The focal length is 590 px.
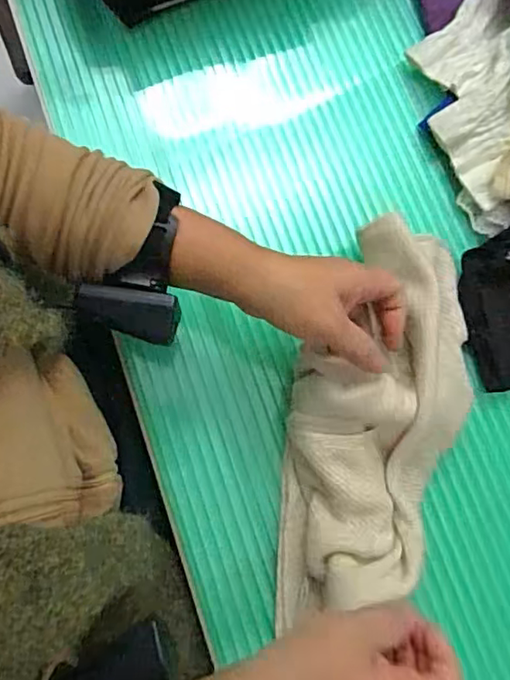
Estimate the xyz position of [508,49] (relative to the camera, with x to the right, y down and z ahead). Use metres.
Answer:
(0.221, -0.256, 0.508)

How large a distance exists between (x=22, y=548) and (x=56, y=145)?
0.816ft

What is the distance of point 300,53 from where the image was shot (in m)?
0.55

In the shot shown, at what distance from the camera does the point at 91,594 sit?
30.6 centimetres

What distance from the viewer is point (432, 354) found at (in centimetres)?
45.2

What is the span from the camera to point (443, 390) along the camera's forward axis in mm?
458

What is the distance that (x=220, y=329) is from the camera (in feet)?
1.70

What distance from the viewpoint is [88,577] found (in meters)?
0.30

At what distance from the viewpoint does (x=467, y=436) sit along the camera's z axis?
1.703ft

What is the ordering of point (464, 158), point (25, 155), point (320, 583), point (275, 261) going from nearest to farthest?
point (25, 155)
point (275, 261)
point (320, 583)
point (464, 158)

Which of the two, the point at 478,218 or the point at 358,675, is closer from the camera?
the point at 358,675

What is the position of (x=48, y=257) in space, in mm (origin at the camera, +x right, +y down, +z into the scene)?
(-138, -55, 375)

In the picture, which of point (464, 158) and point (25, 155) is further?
point (464, 158)

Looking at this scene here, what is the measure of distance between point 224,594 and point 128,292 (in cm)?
25.1

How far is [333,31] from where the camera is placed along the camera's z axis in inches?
21.30

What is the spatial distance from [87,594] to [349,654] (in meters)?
0.16

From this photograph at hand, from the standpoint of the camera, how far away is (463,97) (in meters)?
0.52

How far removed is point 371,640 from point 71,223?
310 millimetres

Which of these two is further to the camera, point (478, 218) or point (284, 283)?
point (478, 218)

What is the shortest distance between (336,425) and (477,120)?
296mm

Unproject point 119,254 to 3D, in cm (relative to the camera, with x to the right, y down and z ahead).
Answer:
(-8.9, -5.7, 37.2)

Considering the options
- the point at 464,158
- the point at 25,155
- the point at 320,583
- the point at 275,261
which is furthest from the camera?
the point at 464,158

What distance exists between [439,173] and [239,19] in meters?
0.24
